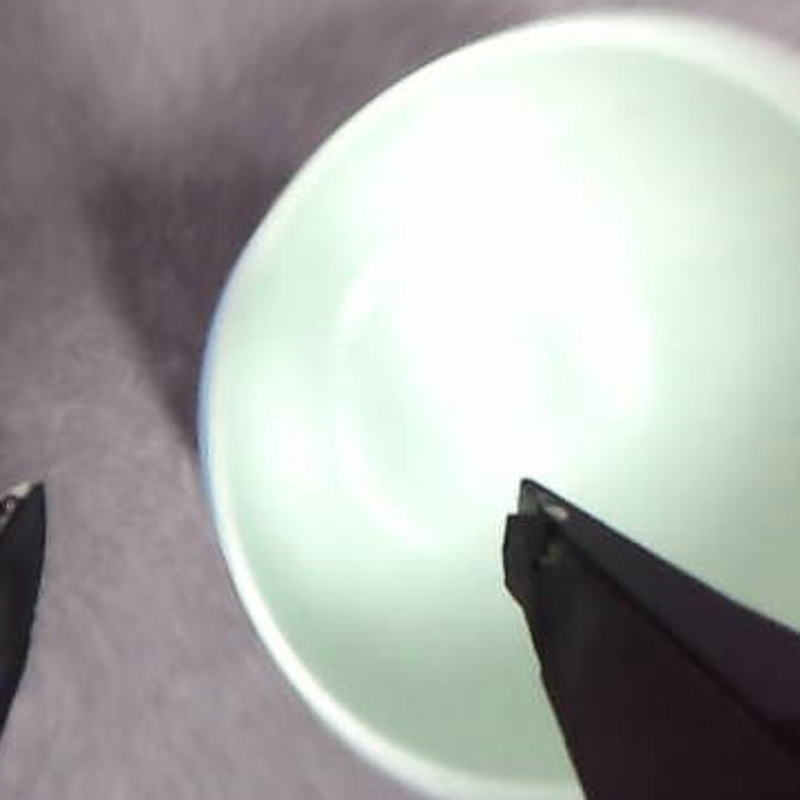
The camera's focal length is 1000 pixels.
the pale green bowl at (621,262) horizontal offset from tool tip:
Right 3 inches.
gripper approach distance the pale green bowl:
5 inches.
